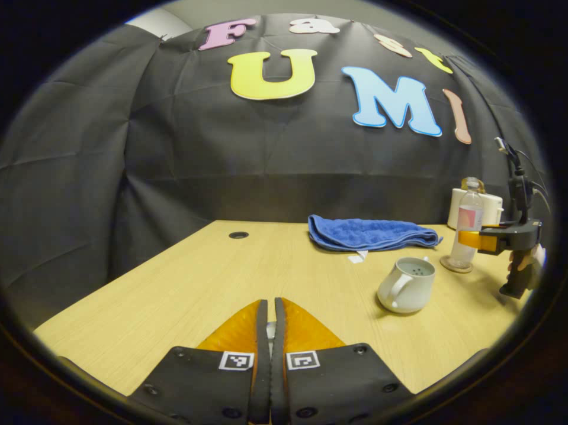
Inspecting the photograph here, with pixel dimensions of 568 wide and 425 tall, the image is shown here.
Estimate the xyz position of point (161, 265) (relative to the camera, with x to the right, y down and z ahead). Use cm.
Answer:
(-24.6, 12.3, 31.2)

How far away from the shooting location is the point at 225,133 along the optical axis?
0.566 m

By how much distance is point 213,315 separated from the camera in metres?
0.197

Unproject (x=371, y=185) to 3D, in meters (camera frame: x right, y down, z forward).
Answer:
(0.296, -0.104, 0.585)

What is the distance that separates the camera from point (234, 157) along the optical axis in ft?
1.941

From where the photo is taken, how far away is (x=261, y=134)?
0.570 meters

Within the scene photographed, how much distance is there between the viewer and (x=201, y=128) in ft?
1.835

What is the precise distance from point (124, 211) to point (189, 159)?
16.31 inches

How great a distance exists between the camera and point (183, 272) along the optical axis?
299 mm

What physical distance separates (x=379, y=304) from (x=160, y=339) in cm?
28.9

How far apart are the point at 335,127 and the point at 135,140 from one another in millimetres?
787

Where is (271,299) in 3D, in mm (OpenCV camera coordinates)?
(-16, 143, 245)

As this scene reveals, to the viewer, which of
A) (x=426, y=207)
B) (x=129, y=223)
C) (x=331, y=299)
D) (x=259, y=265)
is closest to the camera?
(x=331, y=299)

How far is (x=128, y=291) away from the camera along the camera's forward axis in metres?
0.205

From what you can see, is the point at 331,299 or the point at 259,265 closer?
the point at 331,299

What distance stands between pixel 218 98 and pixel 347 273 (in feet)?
2.349

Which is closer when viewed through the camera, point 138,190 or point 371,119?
point 371,119

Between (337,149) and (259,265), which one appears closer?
(259,265)

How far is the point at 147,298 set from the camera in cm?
20.1

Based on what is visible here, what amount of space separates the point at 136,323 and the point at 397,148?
816 millimetres

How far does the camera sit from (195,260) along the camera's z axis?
1.160 ft

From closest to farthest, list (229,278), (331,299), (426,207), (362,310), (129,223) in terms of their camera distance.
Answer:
(362,310) < (331,299) < (229,278) < (426,207) < (129,223)

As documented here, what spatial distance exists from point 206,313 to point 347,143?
0.625 m
